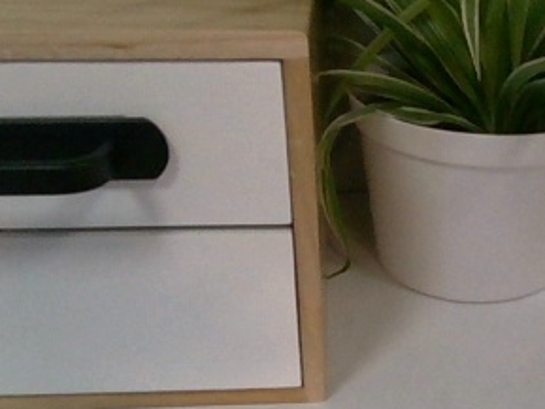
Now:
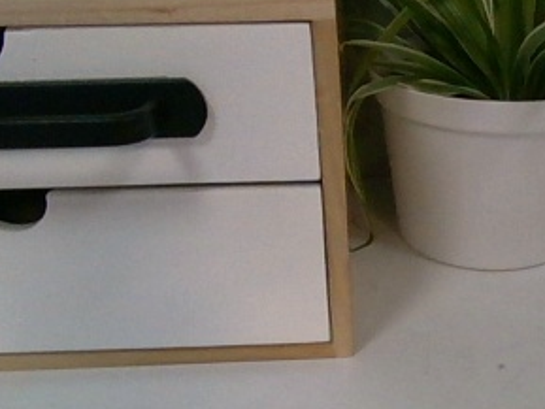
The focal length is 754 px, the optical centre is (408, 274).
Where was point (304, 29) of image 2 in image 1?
[274, 68]
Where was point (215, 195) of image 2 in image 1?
[179, 238]
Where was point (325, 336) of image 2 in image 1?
[296, 381]
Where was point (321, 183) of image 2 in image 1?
[292, 227]
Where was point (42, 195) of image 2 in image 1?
out of view
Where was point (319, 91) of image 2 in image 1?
[291, 133]
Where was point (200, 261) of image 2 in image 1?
[163, 305]
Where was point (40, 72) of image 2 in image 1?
out of view
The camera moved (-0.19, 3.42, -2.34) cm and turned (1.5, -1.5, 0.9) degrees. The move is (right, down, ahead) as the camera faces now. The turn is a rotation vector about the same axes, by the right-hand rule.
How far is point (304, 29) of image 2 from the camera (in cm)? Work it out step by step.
Same point in image 1: (274, 68)
Lens distortion: small
With the camera's turn undone = (274, 68) rotated by (-1.5, 1.5, -0.9) degrees = (292, 92)
Shift in y = 92 - 29 = 63 px
Pixels from centre = 92 - 274 = -182 px
Depth = (focal length * move down - pixels from centre * move ahead) / shift = (754 * 3.42 - (-182) * (-2.34)) / 63 = (2578.68 - 425.88) / 63 = 2152.8 / 63 = 34.2 cm
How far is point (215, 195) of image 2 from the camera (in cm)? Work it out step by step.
Same point in image 1: (179, 238)
Lens distortion: small
With the camera's turn undone = (179, 238) rotated by (-1.5, 1.5, -0.9) degrees = (200, 261)
Shift in y = 261 - 195 = 66 px
Pixels from centre = 261 - 274 = -13 px
Depth = (focal length * move down - pixels from centre * move ahead) / shift = (754 * 3.42 - (-13) * (-2.34)) / 66 = (2578.68 - 30.42) / 66 = 2548.26 / 66 = 38.6 cm
